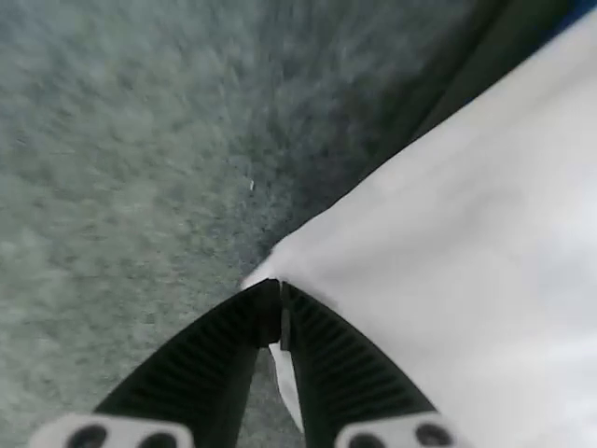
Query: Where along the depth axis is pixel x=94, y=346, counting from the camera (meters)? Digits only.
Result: 0.169
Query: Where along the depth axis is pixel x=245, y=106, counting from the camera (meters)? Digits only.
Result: 0.129
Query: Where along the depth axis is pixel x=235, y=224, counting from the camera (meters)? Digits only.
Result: 0.145
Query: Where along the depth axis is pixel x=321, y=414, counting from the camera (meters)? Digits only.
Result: 0.084
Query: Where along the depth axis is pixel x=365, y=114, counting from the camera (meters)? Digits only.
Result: 0.128
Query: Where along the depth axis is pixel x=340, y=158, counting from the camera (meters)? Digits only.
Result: 0.134
